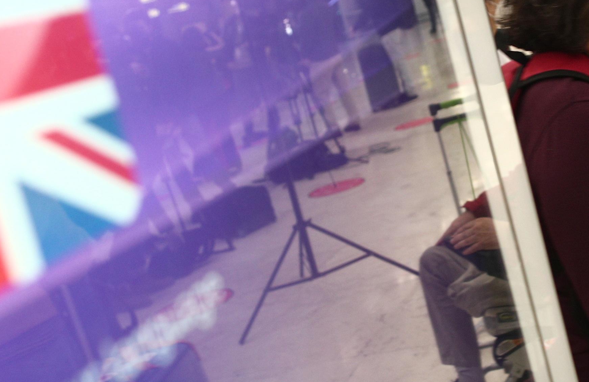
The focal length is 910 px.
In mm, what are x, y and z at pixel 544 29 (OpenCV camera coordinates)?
(407, -263, 1437)

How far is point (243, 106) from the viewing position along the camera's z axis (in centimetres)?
75

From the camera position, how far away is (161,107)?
615mm

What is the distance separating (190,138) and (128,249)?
0.13m

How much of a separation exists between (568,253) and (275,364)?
73 cm

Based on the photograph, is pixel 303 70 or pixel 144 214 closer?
pixel 144 214

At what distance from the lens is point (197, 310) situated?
611 millimetres

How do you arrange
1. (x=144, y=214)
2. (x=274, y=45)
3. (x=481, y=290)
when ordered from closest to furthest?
(x=144, y=214) < (x=274, y=45) < (x=481, y=290)

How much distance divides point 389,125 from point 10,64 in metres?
0.70

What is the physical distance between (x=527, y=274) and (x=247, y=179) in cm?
74

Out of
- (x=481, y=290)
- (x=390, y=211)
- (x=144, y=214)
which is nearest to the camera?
(x=144, y=214)

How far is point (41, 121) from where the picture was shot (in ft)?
1.58

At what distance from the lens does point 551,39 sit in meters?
1.44

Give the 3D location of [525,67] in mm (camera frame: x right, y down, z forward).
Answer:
(374, -200, 1431)

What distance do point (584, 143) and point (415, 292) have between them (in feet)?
1.25

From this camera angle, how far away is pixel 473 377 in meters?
1.19

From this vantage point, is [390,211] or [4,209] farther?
[390,211]

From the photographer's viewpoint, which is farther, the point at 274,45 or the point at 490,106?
the point at 490,106

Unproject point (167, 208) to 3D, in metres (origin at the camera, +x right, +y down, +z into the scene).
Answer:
(-0.08, 0.01, 0.58)

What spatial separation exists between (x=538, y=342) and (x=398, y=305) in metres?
0.40

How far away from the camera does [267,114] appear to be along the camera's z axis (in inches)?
31.2

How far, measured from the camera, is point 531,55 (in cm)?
148

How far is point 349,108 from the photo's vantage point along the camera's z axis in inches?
39.3
